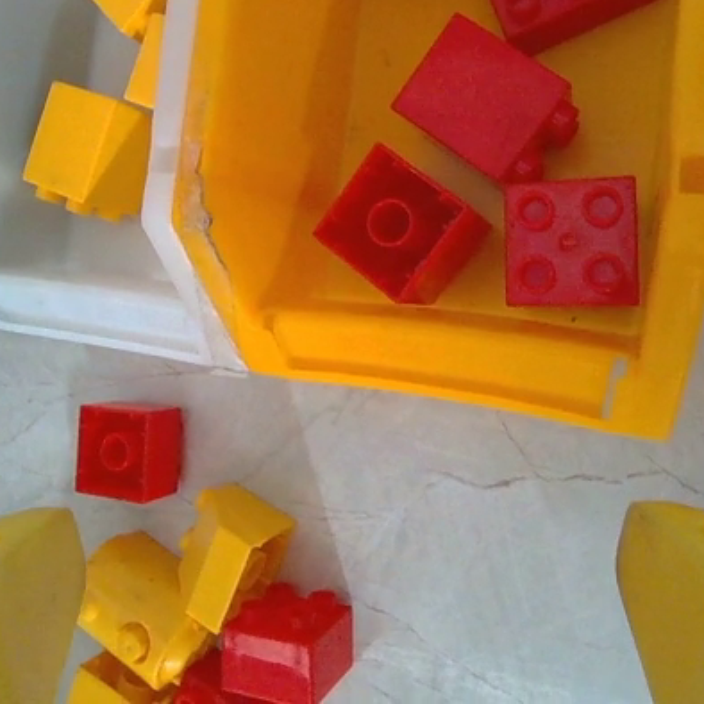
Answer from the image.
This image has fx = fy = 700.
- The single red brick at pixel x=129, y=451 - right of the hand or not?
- no
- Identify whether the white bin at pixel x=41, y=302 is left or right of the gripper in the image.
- left
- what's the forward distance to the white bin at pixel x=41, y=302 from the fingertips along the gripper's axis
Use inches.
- 5.7 inches
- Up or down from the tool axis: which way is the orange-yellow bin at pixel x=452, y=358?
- down
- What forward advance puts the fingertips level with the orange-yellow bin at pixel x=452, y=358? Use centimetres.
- 8.7 centimetres
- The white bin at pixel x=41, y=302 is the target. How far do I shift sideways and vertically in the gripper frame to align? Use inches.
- left 4.1 inches, down 1.6 inches
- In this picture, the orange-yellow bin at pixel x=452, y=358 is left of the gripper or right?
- right
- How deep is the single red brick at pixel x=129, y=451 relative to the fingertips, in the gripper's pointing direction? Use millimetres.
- 125 millimetres
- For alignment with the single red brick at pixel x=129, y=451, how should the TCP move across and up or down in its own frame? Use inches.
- left 2.9 inches, down 3.5 inches
